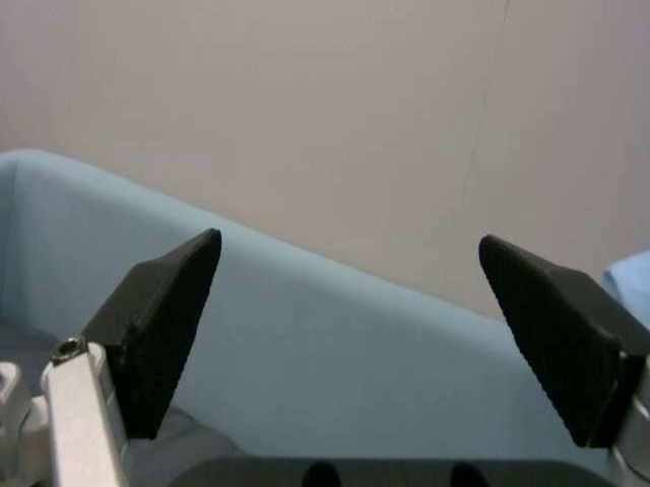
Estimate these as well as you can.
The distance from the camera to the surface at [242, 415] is 0.79 metres.
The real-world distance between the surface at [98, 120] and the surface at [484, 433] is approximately 1.17 metres.
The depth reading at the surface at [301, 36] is 0.79 metres.
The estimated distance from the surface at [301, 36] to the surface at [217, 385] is 0.67 metres.
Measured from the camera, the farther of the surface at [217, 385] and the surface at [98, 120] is the surface at [98, 120].
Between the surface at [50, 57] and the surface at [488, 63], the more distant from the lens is the surface at [50, 57].
